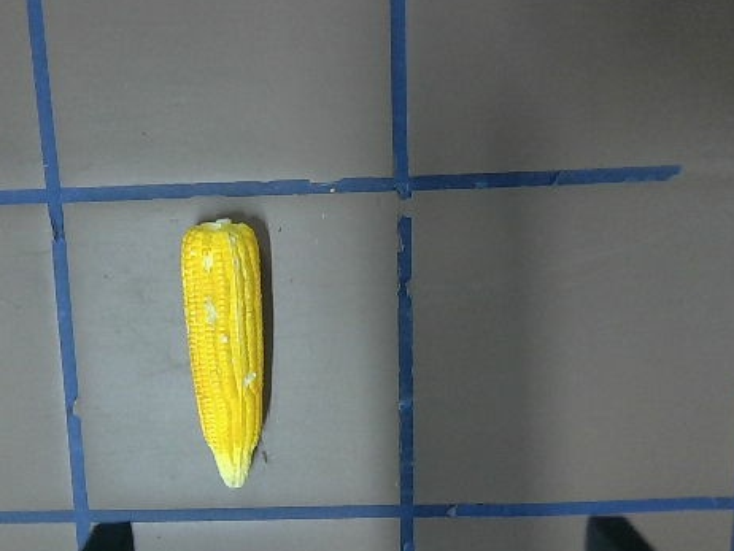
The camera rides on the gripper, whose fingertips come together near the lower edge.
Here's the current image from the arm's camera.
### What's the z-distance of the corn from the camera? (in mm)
About 473 mm from the camera.

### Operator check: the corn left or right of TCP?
Left, that's it.

